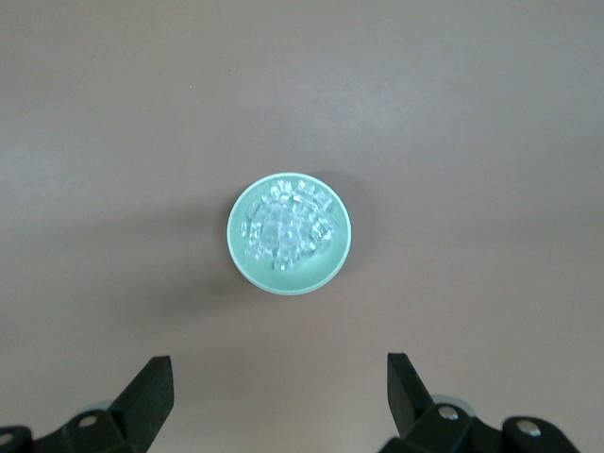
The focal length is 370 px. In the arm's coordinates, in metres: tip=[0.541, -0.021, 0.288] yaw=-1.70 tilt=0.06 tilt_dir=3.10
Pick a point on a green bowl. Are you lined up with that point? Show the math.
Green bowl: pixel (313, 273)
Spot straight below the gripper: (291, 239)
Gap right in the image ≈ 0.025 m
Gap up in the image ≈ -0.039 m
Image right, in the arm's axes = (cos(yaw), sin(yaw)) = (cos(-1.70), sin(-1.70)) = (-0.129, -0.992)
Image up, in the arm's axes = (-sin(yaw), cos(yaw)) = (0.992, -0.129)
Move = gap right × image right + gap up × image up = 0.025 × (-0.129, -0.992) + (-0.039) × (0.992, -0.129) = (-0.042, -0.020) m
Goal = tip + move = (0.541, -0.021) + (-0.042, -0.020) = (0.499, -0.041) m
Length of the move = √((-0.042)² + (-0.020)²) = 0.047 m
Lined up (within 0.02 m)? 0.047 ≥ 0.02, so no
